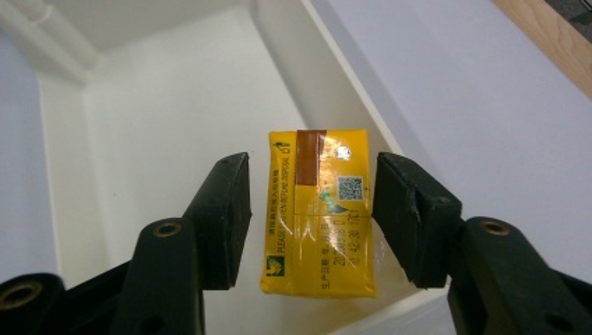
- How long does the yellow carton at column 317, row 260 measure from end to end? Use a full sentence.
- Taking its longest dimension, the yellow carton at column 317, row 260 measures about 2.4 inches.
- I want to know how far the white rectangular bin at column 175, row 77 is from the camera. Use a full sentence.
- The white rectangular bin at column 175, row 77 sits 10.5 inches from the camera.
